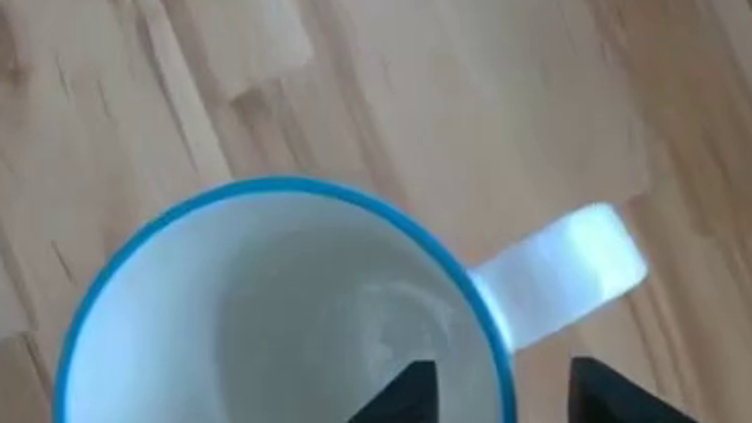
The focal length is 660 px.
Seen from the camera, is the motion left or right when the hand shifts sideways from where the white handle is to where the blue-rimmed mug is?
left

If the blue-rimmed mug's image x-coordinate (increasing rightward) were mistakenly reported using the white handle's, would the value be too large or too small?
too large

